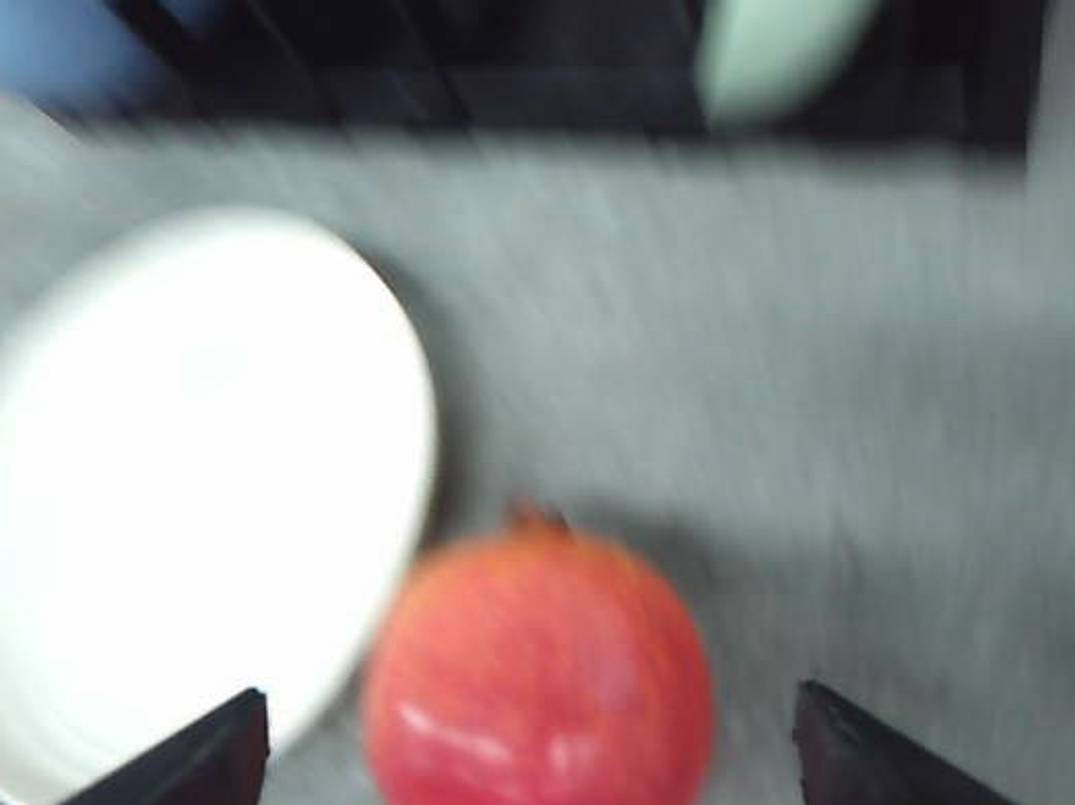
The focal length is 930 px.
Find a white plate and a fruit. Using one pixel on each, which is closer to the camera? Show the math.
White plate: at (178, 494), depth ≈ 32.3 cm
Fruit: at (541, 700), depth ≈ 17.7 cm
Depths: 17.7 < 32.3
Answer: fruit
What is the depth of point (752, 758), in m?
0.224
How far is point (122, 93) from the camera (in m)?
0.373
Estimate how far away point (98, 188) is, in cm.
39.8
